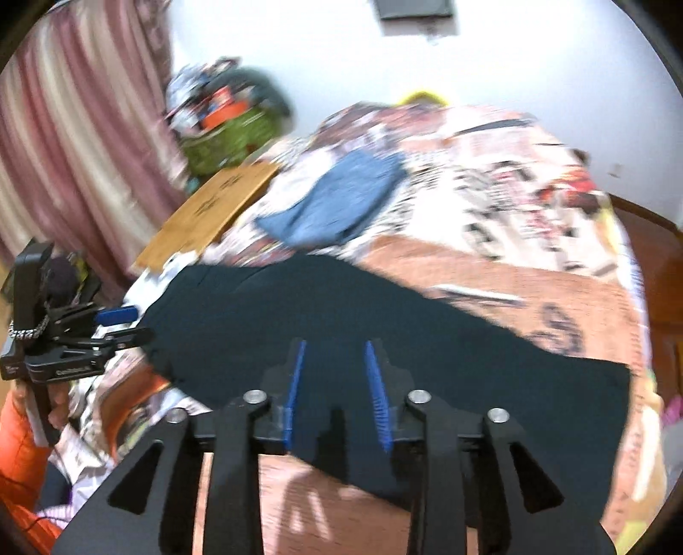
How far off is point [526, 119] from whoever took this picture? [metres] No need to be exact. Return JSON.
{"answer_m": 0.44}
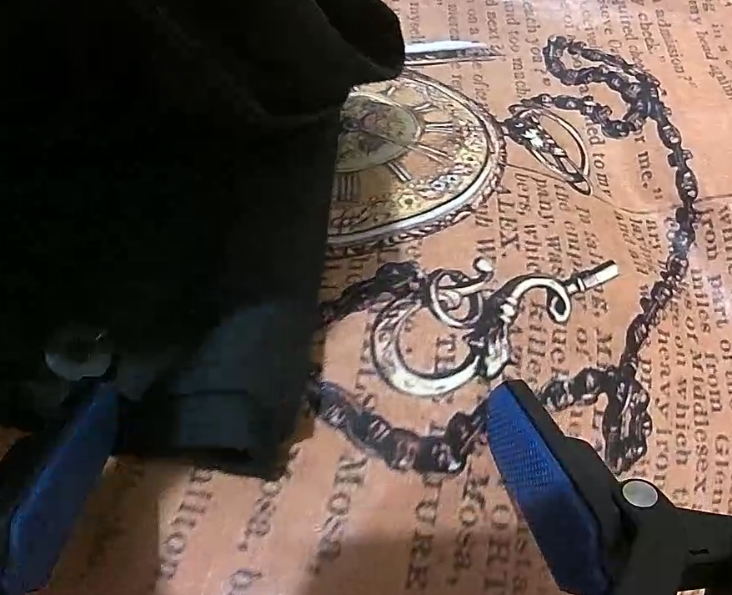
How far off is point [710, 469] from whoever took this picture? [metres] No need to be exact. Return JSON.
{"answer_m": 0.14}
